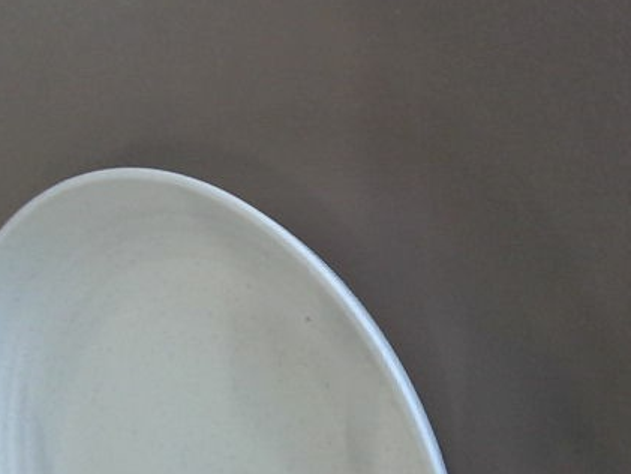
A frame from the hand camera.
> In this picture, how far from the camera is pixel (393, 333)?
Close to 6.8in.
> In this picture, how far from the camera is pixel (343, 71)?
Close to 7.0in.
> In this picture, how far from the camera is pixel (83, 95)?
Close to 9.1in.
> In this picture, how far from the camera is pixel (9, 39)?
Close to 9.7in.
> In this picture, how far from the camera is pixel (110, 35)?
Close to 8.7in.
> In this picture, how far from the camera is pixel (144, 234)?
Close to 8.4in.
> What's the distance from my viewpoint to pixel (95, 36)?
Somewhere near 8.8in.
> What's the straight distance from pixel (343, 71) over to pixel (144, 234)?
3.2in or so.
